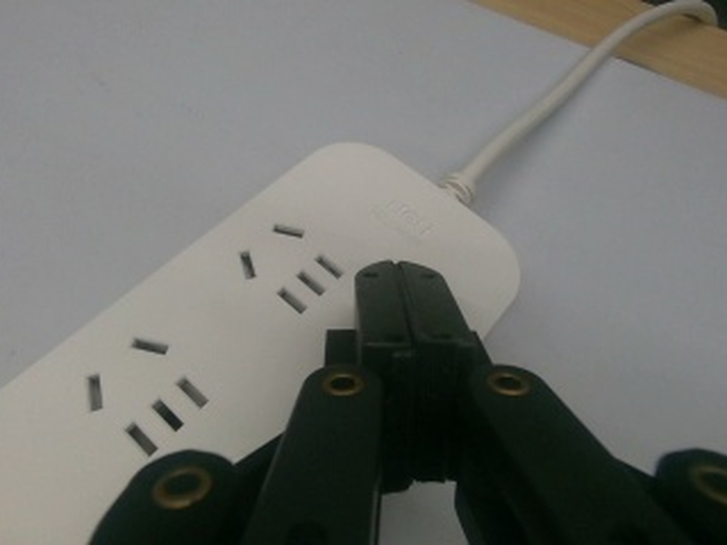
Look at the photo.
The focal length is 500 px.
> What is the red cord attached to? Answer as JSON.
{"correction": "the cord is white, not red", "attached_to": "power strip"}
> how far away is point (10,428) from the camera in this shot
9.5 centimeters
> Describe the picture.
A black gripper with closed jaws is over a white power strip with a cord, lying on a pale surface.
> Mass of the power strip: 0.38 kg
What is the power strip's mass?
0.38 kg
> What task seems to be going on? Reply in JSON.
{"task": "reaching toward a power strip with a closed gripper"}
> Which has the larger distance to the camera, point (173,71) or the strip seen at (178,341)?
point (173,71)
> Judging from the image, how far is point (10,428) from the strip seen at (178,341)?
3.6 centimeters
